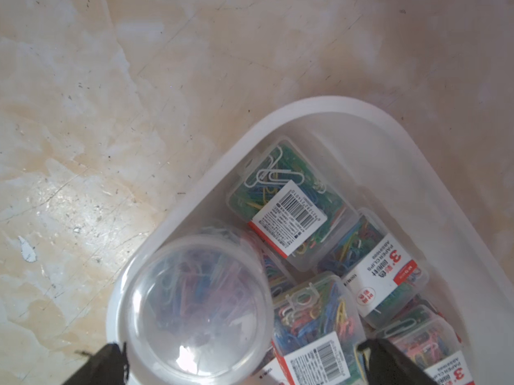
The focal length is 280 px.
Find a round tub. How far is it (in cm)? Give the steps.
Pixel: (197, 307)
Edges: (149, 371), (254, 258)
Apparent span = √((254 - 149)² + (371 - 258)²) = 154 px
Actual span ≈ 6.0 cm
Depth = focal length · actual span / apparent span = 280 · 6.0 / 154 = 10.9 cm
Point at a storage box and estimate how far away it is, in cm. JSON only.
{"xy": [401, 166], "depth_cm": 13.4}
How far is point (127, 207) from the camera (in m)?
0.18
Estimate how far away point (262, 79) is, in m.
0.17
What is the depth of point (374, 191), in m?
0.18
